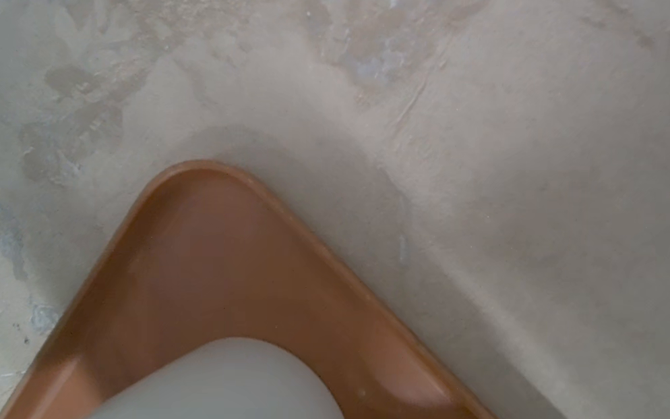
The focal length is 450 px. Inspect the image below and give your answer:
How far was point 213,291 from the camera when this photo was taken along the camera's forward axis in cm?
16.9

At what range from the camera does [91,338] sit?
190 mm

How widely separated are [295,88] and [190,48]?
47 mm

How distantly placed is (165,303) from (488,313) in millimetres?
118

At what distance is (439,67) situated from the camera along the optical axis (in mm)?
142

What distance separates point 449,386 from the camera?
13.8 cm

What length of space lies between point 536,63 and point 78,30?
17.9 centimetres

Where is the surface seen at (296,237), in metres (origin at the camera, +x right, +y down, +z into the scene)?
(-0.013, 0.009, 0.156)

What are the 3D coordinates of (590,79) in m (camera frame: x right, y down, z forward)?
(0.074, -0.035, 0.128)

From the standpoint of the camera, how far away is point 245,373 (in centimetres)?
13.7

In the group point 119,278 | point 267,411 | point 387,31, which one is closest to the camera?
point 267,411

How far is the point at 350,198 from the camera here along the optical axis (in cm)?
15.4

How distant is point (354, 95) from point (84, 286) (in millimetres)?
123

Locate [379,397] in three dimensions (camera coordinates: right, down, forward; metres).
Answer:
(0.015, 0.057, 0.149)

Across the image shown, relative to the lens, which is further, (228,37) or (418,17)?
(228,37)

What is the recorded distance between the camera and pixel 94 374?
190mm

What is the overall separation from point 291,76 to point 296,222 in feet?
0.160

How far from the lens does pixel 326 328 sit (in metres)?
0.154

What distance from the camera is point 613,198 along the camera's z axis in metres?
0.127

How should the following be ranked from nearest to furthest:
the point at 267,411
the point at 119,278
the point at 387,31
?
the point at 267,411 < the point at 387,31 < the point at 119,278

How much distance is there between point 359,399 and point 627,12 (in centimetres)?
13.5

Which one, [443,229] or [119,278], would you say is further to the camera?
[119,278]

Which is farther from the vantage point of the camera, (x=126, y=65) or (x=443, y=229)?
(x=126, y=65)
